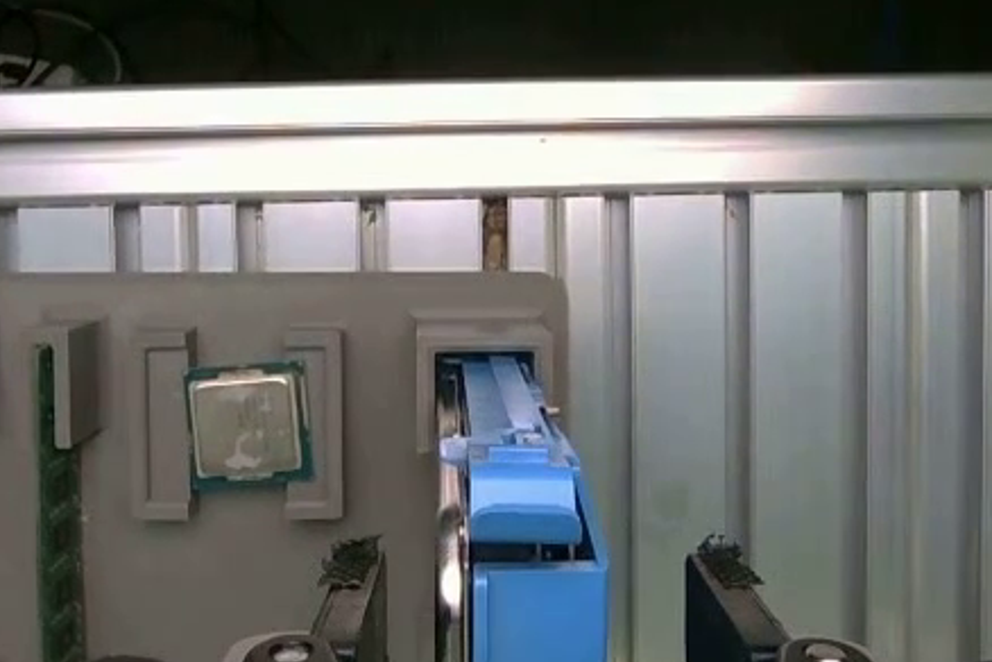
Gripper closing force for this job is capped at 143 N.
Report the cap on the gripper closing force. 143 N
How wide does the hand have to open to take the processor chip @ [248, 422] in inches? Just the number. 1.4
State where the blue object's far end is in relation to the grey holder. The far end of the blue object is in a slot at the right side of the grey holder.
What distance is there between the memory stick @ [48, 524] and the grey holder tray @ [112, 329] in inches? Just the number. 2.4
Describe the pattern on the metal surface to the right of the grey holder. The metal surface has straight parallel grooves running along it.
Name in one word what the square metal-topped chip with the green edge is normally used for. Computing
